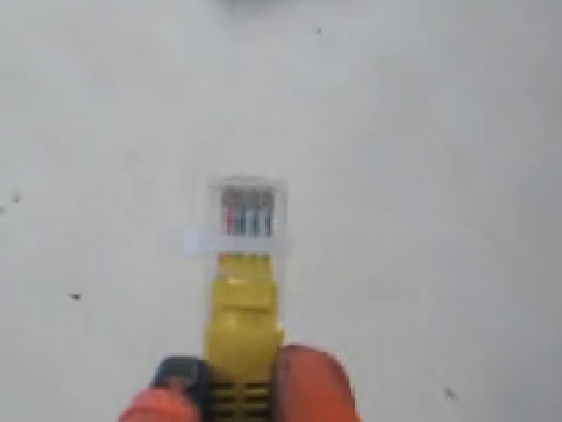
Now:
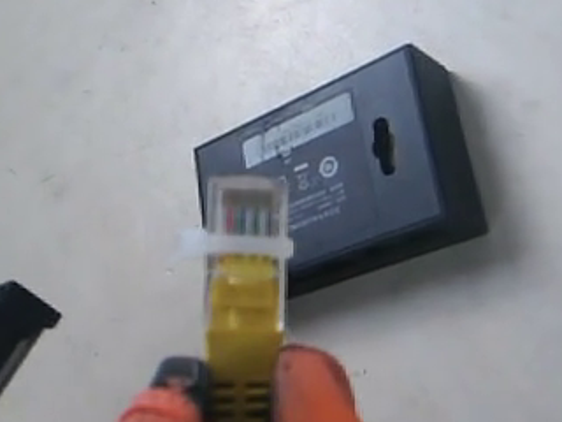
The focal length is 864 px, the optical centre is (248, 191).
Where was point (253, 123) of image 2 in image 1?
out of view
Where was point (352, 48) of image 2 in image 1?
out of view
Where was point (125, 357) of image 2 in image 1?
[16, 26]
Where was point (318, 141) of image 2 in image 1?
out of view
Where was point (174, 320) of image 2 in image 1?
out of view
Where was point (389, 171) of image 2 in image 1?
out of view
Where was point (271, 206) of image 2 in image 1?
moved
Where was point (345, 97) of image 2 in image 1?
out of view
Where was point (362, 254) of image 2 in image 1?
out of view
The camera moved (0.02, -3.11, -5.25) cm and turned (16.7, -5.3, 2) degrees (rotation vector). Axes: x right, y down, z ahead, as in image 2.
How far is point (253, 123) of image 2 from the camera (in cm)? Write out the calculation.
Match in image 1: out of view, so can't triangulate
Depth ≈ 26.6 cm
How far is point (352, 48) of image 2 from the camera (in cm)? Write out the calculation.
Match in image 1: out of view, so can't triangulate
Depth ≈ 28.0 cm
